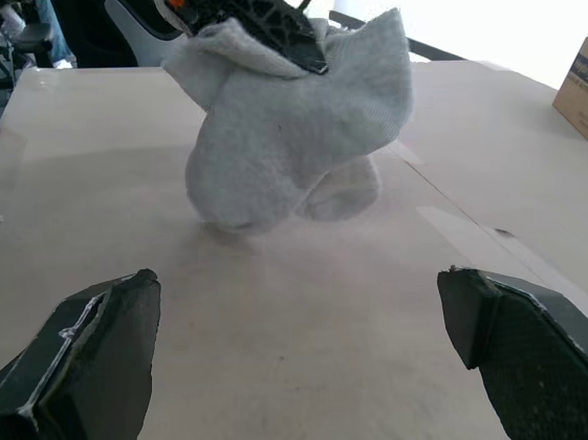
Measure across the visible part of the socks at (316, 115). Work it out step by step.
Real span ≈ 11.1 cm
Endpoints: (200, 130), (412, 103)
Apparent span = √((412 − 200)² + (130 − 103)²) = 214 px
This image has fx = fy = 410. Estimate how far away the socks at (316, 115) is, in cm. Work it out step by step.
Depth = focal length × real span ÷ apparent span = 410 × 11.1 ÷ 214 = 21.3 cm
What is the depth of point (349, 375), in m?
0.204
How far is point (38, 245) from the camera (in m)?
0.269
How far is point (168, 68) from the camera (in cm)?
22.0
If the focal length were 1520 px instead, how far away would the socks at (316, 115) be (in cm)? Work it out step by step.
Depth = focal length × real span ÷ apparent span = 1520 × 11.1 ÷ 214 = 78.8 cm
